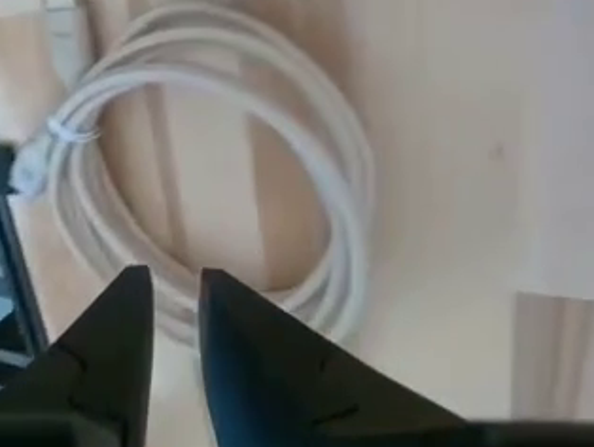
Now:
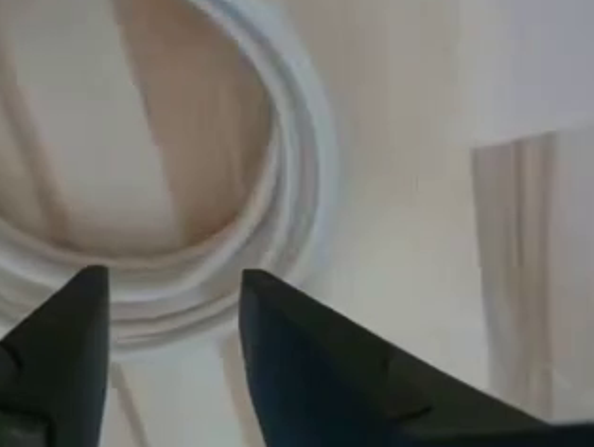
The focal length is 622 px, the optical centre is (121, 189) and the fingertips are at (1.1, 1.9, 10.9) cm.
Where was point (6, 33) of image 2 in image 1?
[169, 112]
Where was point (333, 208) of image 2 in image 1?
[363, 302]
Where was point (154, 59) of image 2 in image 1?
[267, 160]
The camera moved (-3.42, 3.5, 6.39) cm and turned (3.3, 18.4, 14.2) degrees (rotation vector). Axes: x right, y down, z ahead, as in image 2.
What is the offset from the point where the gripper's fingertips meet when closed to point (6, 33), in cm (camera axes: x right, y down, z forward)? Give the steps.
Match in image 1: (169, 112)
Lens distortion: small
Without the rotation = (169, 112) rotated by (-3.3, -18.4, -14.2) degrees = (-48, 162)
Disparity in y = 162 - 33 = 129 px
Pixels from centre = 162 - 189 = -27 px
Depth = (focal length * move down - pixels from centre * move ahead) / disparity = (622 * 3.5 - (-27) * 6.39) / 129 = (2177 - (-172.53)) / 129 = 2349.53 / 129 = 18.2 cm
Right of the camera = (x - centre x) * depth / focal length = (6 - 121) * 18.2 / 622 = -3.4 cm
Down from the camera = (y - centre y) * depth / focal length = (33 - 189) * 18.2 / 622 = -4.6 cm
From the fingertips = (right, down, depth) - fingertips = (-3.4, -4.6, 18.2) - (1.1, 1.9, 10.9) = (-4.5, -6.5, 7.3) cm
If I closed now, would that point be between the fingertips? no
